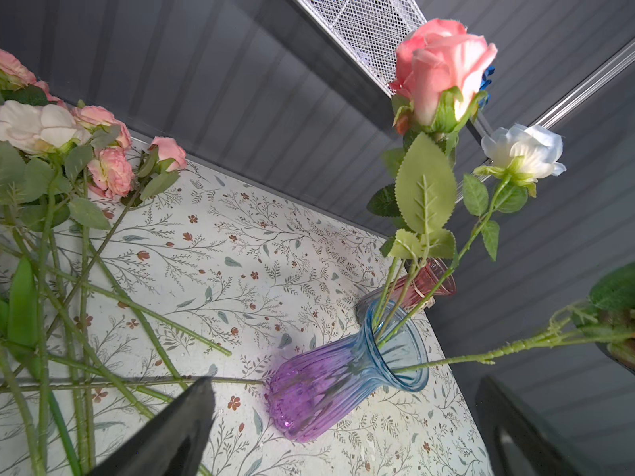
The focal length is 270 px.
How far in the gripper's pointing direction does the vase at x=325, y=380 lie beyond the fingertips?
1: 30 inches
2: 3 inches
3: 6 inches
4: 14 inches
3
Should the hand be moved left or right to match up with the vase at x=325, y=380?
1: right
2: left
2
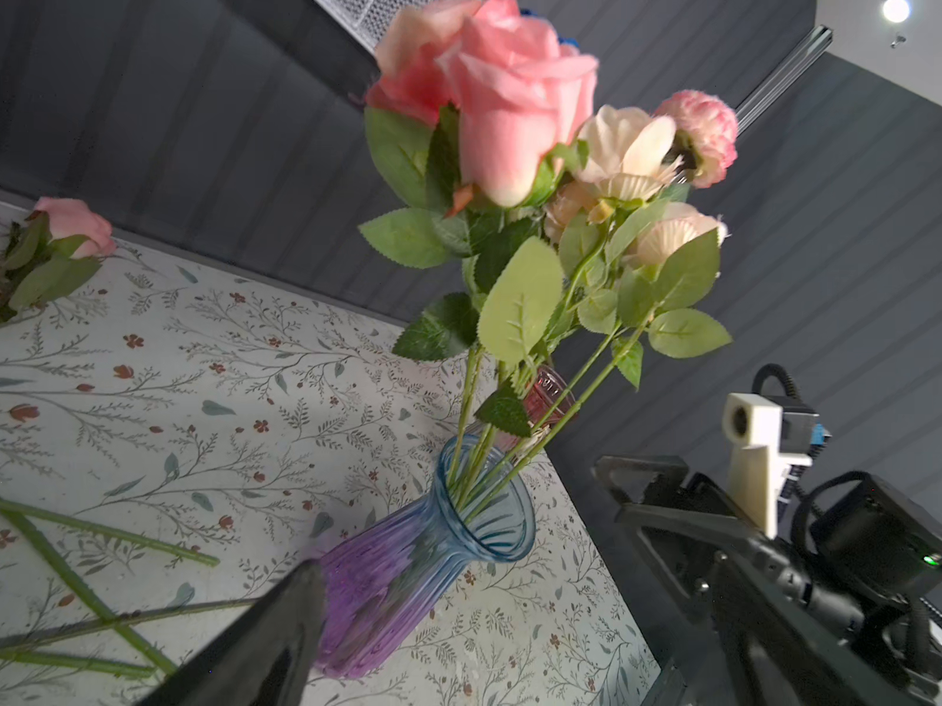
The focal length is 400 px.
How far in the gripper's pointing direction does the white rose at x=626, y=172 lie beyond the fingertips?
1: 18 inches
2: 8 inches
3: 4 inches
4: 39 inches
2
Should the hand be moved left or right to match up with the white rose at x=626, y=172?
1: left
2: right
2
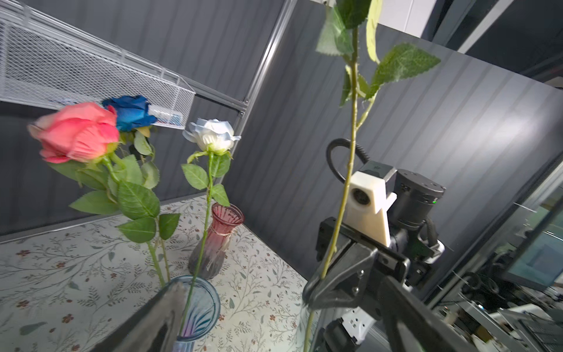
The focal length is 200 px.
How far in the gripper's pointing direction does the green stem at x=210, y=163 lie beyond the fingertips?
1: 36 inches
2: 11 inches
3: 68 inches
4: 20 inches
2
Should the hand be moved left or right to match up with the coral rose at x=75, y=132?
1: right
2: left
2
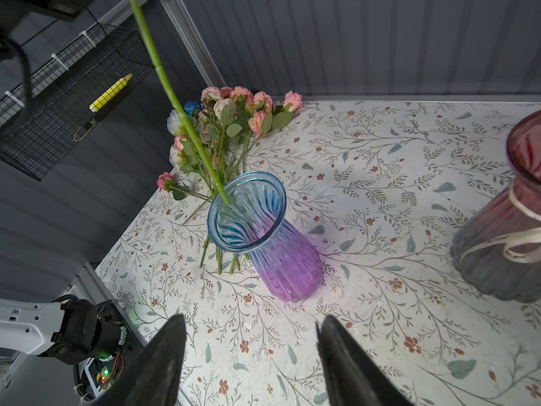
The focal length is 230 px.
How far in the gripper's pointing direction does the vase at x=250, y=229 lie beyond the fingertips?
1: 12 inches
2: 8 inches
2
